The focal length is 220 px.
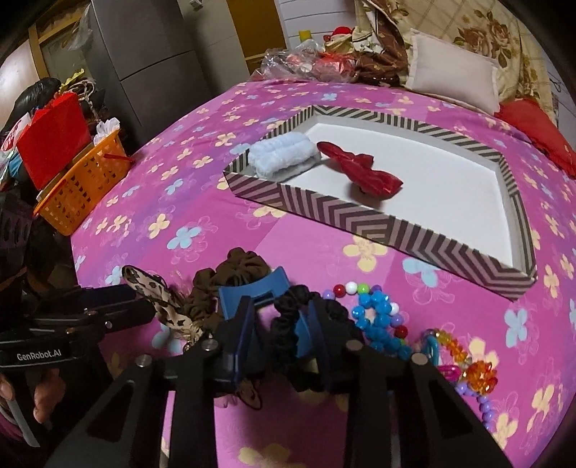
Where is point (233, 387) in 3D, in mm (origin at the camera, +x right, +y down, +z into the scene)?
(-15, 50, 65)

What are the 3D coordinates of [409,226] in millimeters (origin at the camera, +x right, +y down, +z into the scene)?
(95, -15, 138)

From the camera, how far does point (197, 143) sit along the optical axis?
0.41m

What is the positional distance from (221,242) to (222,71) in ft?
5.63

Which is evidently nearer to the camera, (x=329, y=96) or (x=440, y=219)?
(x=440, y=219)

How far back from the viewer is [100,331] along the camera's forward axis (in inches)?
3.80

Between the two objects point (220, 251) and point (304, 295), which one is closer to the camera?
point (304, 295)

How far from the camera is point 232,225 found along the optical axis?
0.752 ft

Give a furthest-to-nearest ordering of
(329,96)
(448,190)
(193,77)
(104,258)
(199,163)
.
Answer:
(193,77) > (329,96) > (199,163) > (104,258) > (448,190)

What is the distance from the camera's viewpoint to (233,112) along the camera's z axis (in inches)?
20.52

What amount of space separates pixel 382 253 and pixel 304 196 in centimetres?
8.2

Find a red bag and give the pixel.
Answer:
(54, 137)

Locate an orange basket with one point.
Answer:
(79, 191)

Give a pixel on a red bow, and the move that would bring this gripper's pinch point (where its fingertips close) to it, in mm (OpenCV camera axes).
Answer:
(364, 173), offset (77, -103, 52)

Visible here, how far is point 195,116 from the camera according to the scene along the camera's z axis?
0.59m

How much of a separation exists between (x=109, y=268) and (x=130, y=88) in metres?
1.14

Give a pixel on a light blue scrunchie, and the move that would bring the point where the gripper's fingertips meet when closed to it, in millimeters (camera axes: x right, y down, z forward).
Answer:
[283, 157], offset (5, -135, 101)

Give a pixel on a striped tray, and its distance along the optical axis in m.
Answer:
(378, 225), 0.158 m

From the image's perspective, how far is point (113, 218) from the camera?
32.2 centimetres

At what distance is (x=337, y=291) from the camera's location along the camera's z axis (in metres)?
0.15

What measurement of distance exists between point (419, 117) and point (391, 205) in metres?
0.28

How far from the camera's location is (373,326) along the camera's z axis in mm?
124
